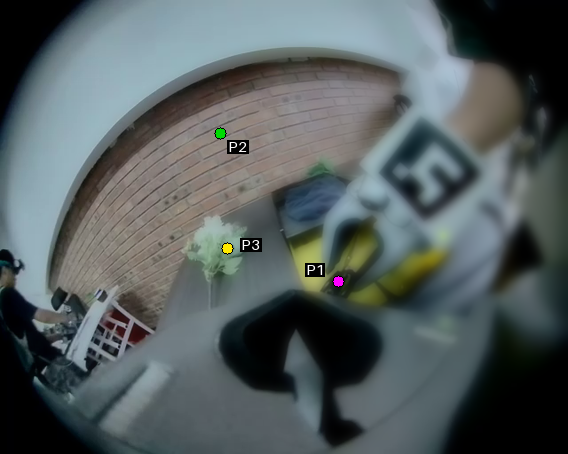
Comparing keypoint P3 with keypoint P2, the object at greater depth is keypoint P2.
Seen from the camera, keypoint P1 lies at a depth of 6.2 inches.
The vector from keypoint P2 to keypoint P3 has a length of 23.2 inches.
